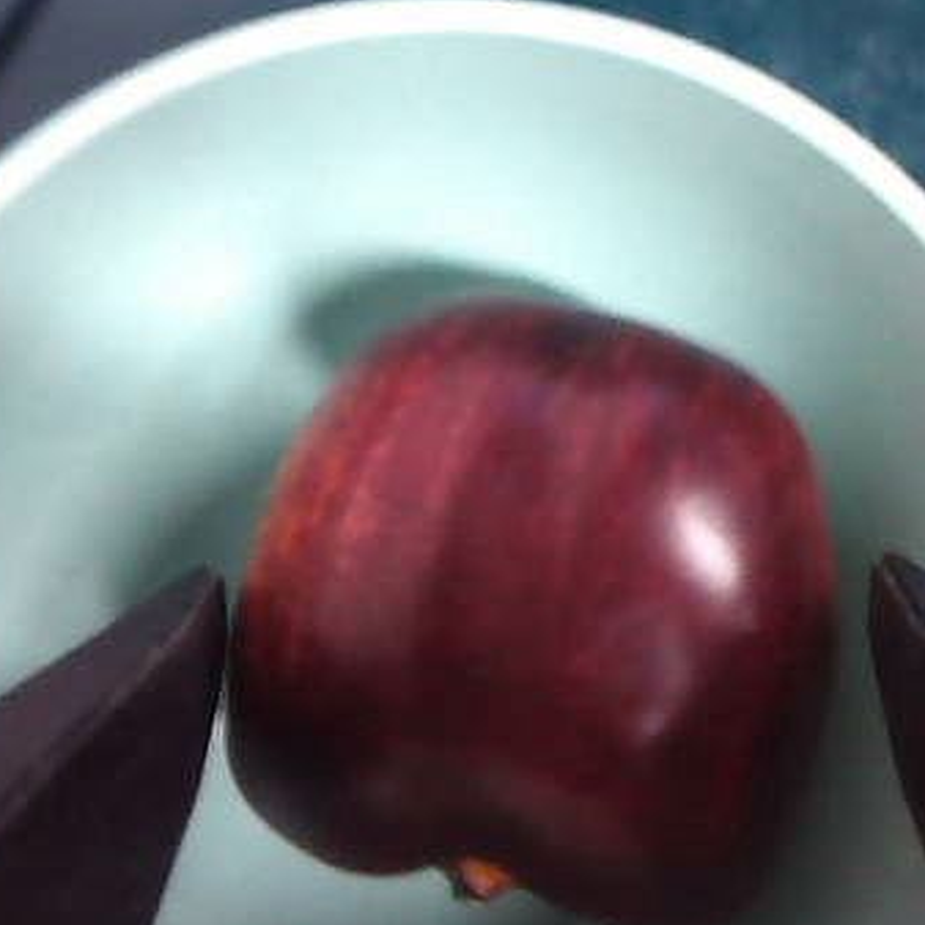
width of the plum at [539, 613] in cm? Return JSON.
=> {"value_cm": 5.4}
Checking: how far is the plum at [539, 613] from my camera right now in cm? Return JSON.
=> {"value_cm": 10.4}
